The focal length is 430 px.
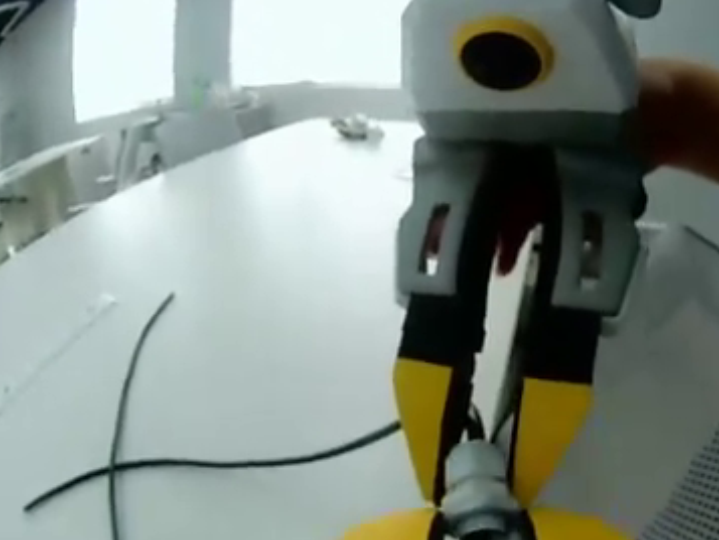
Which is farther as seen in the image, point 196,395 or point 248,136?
point 248,136

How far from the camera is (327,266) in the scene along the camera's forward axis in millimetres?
642

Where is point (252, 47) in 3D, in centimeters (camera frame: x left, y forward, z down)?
(80.6, 255.9, -147.9)

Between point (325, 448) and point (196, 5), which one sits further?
point (196, 5)

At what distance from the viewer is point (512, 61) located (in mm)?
102

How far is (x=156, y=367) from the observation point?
458mm

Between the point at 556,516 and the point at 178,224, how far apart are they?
2.973 feet

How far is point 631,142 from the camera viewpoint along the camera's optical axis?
0.120 metres

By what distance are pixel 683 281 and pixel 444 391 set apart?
0.165m

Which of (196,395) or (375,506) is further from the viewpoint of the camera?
(196,395)

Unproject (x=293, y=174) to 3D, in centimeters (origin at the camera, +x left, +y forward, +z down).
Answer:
(18.7, 113.2, -25.6)

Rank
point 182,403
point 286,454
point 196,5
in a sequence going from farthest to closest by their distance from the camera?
point 196,5 → point 182,403 → point 286,454

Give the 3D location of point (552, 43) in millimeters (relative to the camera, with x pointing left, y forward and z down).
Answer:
(-46, 94, -62)

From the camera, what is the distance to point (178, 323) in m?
0.535

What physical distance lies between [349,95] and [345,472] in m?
2.432

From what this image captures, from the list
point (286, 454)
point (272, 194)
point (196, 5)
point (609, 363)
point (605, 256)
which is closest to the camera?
point (605, 256)

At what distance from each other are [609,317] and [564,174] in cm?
5.1

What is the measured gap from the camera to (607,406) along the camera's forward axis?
216 mm

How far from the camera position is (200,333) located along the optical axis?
51.1cm

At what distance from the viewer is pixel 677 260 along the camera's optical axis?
0.639ft

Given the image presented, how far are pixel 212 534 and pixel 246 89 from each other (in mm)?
2847

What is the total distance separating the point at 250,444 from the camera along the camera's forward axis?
1.162 ft

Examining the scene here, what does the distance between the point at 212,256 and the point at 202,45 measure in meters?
2.642
